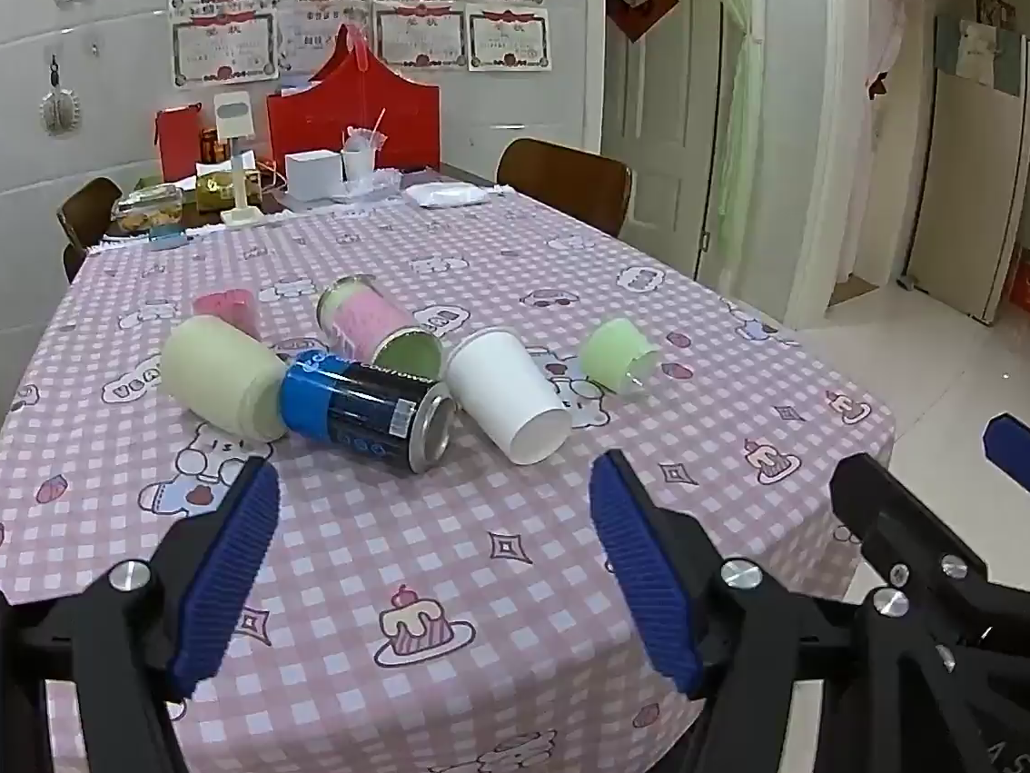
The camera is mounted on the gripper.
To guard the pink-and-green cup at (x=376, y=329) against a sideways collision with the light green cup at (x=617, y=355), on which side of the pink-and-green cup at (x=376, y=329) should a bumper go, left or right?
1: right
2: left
1
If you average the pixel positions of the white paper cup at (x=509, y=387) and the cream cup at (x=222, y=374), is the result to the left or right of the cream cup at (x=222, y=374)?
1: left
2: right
2
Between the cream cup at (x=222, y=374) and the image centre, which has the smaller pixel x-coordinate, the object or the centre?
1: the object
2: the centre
1
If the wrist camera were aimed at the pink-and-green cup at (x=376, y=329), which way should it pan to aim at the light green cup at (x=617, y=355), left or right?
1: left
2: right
2
